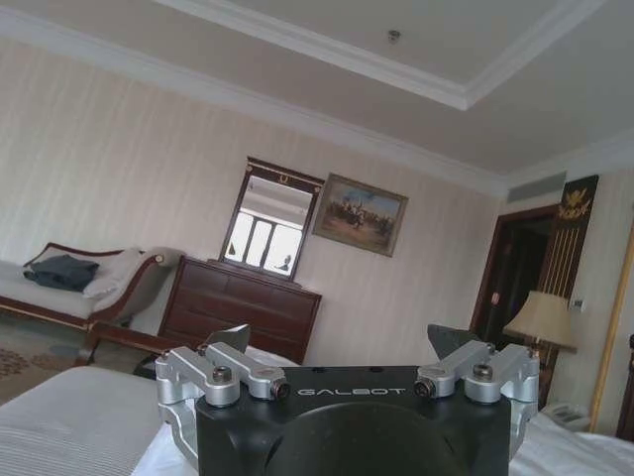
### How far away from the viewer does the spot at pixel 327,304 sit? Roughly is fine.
3.6 m

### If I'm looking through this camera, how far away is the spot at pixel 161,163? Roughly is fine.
3.5 m

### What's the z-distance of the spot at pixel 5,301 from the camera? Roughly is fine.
2.6 m

